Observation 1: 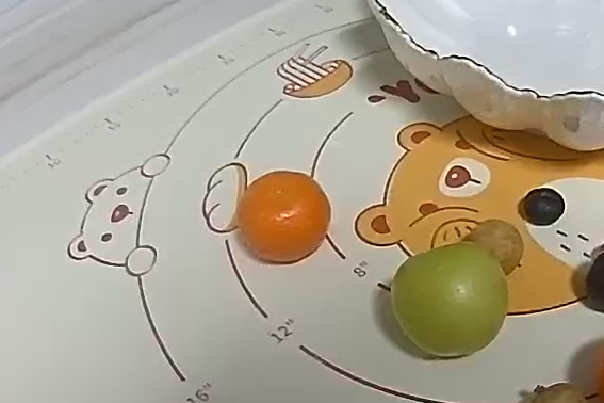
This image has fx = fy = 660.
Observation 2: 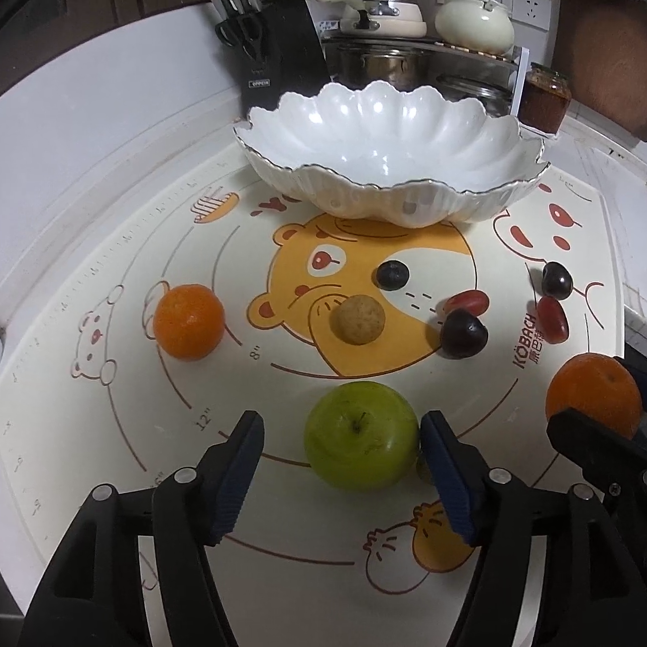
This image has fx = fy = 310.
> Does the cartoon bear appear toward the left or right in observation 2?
left
